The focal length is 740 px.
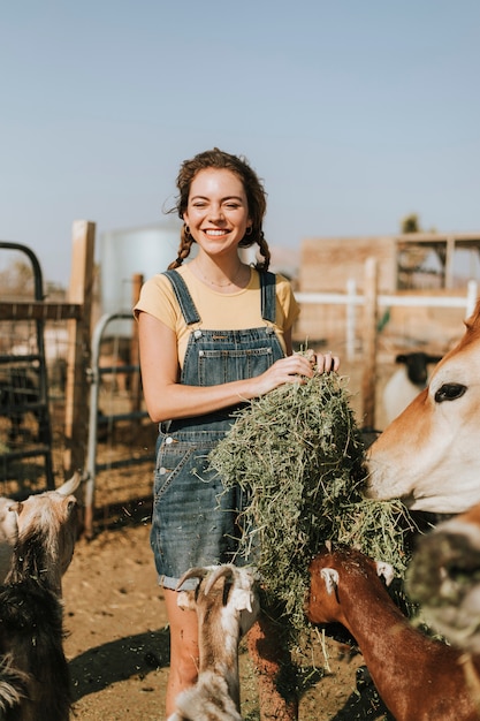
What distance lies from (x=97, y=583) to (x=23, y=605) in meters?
3.06

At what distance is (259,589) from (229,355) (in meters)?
0.87

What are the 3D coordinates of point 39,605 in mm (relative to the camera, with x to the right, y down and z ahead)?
(-764, 933, 2842)

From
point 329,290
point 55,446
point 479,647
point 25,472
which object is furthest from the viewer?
point 329,290

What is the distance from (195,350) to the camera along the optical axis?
284cm

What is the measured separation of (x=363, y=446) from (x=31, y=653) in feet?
4.83

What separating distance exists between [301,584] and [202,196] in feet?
5.01

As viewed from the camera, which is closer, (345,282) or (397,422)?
(397,422)

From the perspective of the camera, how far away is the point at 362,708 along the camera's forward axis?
3.87 metres

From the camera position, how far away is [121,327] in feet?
55.3

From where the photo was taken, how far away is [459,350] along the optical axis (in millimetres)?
2861

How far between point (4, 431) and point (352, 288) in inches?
367

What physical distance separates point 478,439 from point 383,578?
2.14ft

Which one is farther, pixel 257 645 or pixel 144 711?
pixel 144 711

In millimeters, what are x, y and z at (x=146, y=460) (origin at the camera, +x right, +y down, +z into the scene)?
(-938, 1002, 7492)

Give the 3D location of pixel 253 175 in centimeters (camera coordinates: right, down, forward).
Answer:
(6, -76, 307)

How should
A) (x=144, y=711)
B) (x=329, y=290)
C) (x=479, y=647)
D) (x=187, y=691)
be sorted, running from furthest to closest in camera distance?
1. (x=329, y=290)
2. (x=144, y=711)
3. (x=187, y=691)
4. (x=479, y=647)

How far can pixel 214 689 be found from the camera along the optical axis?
94.2 inches

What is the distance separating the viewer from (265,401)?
2646 mm

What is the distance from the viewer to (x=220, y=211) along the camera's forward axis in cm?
292

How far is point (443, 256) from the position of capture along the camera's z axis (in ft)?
104

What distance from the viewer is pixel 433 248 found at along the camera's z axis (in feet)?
101
